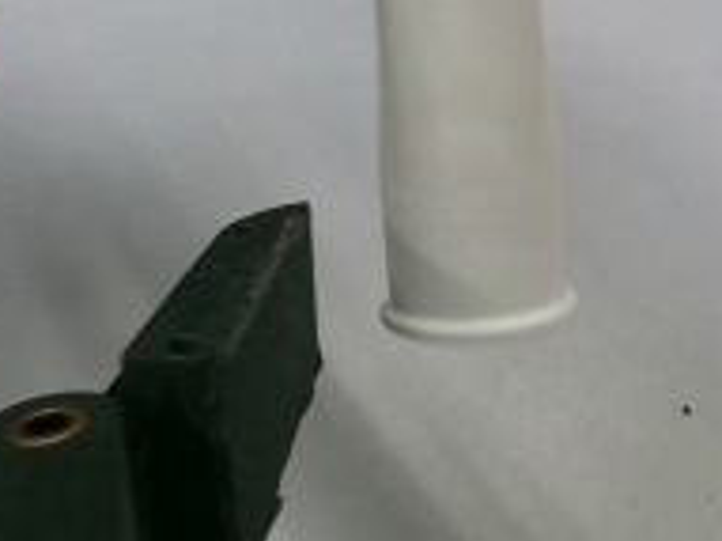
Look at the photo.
Q: For the spot at (357, 455) and the spot at (463, 138), how much farther from the camera is the first in inches?
A: 2.9 inches.
Q: For the spot at (621, 157) and the spot at (481, 323), how much farther from the camera is the first in inches?
A: 5.2 inches.
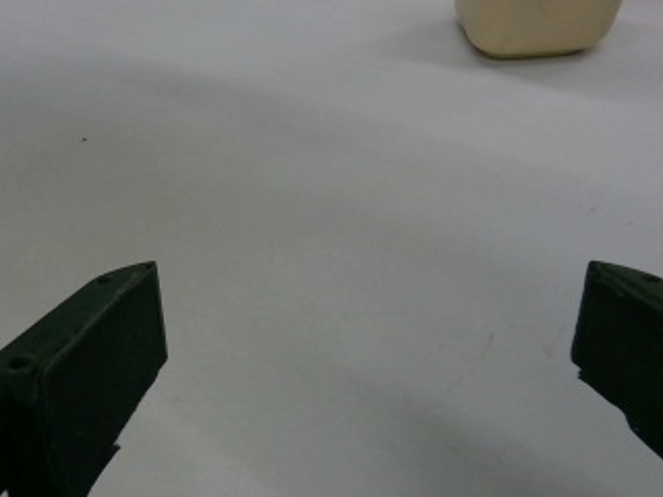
Q: For the spot at (25, 94) and the spot at (394, 245), how much farther from the camera is the first in inches?
A: 4.4 inches.
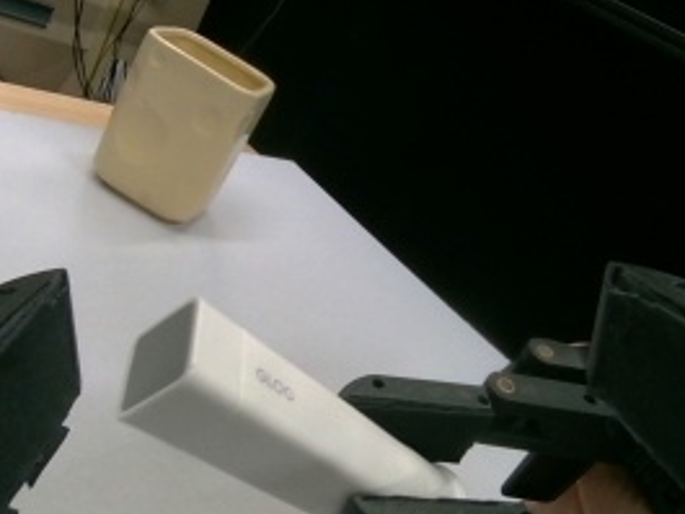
Q: For the spot at (515, 479) and the spot at (158, 355), how much farther from the camera is the first in inches?
A: 3.5 inches.
